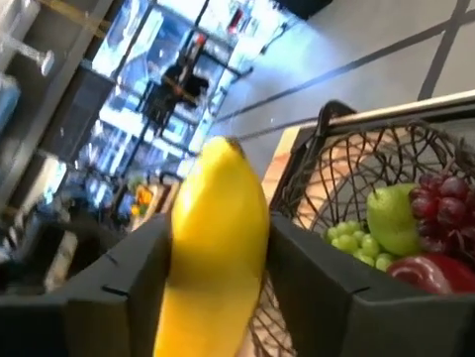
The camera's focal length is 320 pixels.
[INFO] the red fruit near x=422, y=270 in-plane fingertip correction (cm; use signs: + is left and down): [-17, 10]
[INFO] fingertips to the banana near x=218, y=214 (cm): 2
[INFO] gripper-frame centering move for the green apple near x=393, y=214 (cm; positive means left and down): [-19, 9]
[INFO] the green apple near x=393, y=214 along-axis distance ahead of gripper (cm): 20
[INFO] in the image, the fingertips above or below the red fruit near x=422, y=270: above
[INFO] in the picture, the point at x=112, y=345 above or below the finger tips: below
